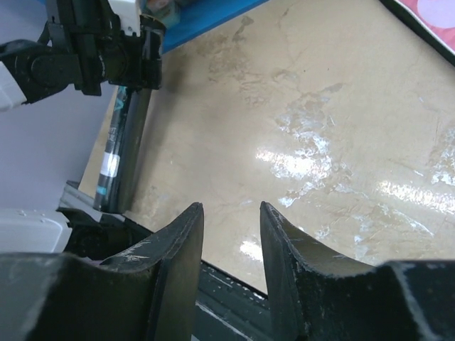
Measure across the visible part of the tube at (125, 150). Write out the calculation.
Actual size: about 6.2 cm
Opposite edges: (105, 147), (138, 153)
Size in pixels = sqrt((138 - 105)^2 + (153 - 147)^2) = 34 px
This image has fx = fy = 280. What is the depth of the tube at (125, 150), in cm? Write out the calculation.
Distance = focal length * actual size / size in pixels = 280 * 6.2 / 34 = 51.1 cm
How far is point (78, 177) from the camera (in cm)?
74.5
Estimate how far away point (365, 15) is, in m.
0.425
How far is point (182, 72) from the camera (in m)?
0.610
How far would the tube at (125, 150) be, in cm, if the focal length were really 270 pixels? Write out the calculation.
Distance = focal length * actual size / size in pixels = 270 * 6.2 / 34 = 49.2 cm
